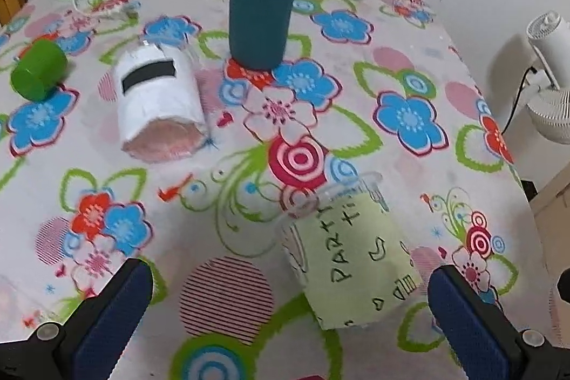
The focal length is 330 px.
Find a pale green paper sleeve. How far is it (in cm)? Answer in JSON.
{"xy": [352, 255], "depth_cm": 15.7}
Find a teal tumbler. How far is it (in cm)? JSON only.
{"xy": [260, 12], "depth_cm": 26.8}
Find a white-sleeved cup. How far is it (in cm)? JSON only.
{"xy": [158, 107], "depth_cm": 20.4}
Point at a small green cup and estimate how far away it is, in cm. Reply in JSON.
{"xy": [39, 72], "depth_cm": 24.6}
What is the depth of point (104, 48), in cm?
32.8
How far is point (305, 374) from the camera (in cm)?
17.2
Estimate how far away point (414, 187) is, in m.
0.264
